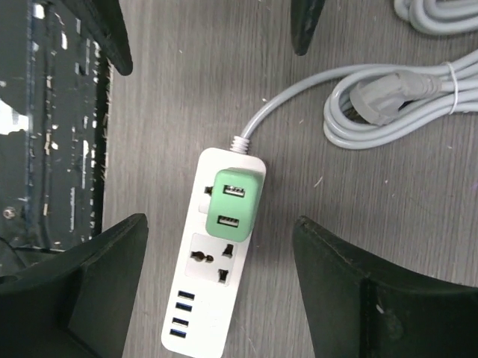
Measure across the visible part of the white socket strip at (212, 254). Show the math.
Actual span ~ 4.8 cm
Opposite edges: (180, 247), (244, 261)
Apparent span = sqrt((244 - 180)**2 + (261 - 247)**2) = 66 px
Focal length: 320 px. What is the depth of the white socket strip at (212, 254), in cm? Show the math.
Depth = focal length * actual span / apparent span = 320 * 4.8 / 66 = 23.3 cm
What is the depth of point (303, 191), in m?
0.25
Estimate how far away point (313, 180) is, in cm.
25.2
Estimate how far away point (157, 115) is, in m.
0.26
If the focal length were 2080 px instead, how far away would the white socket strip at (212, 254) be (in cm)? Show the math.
Depth = focal length * actual span / apparent span = 2080 * 4.8 / 66 = 151.3 cm
